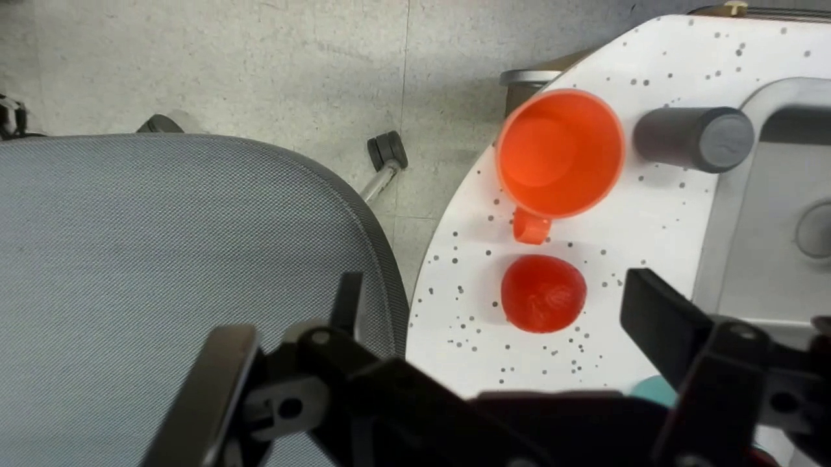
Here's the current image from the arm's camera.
how far is the orange cup at pixel (558, 152) from the grey cup at pixel (694, 137) in real life
I need it in mm.
=> Best guess: 67mm.
Whats the length of the grey cup at pixel (694, 137)
I need it in mm.
=> That's around 57mm.
How far into the scene is the orange cup at pixel (558, 152), counting from the camera? I need it in mm.
=> It's roughly 253mm from the lens.
Do you know how wide the grey cup at pixel (694, 137) is? I need it in mm.
=> Somewhere near 28mm.
distance from camera to the grey cup at pixel (694, 137)? I need it in mm.
=> Close to 200mm.
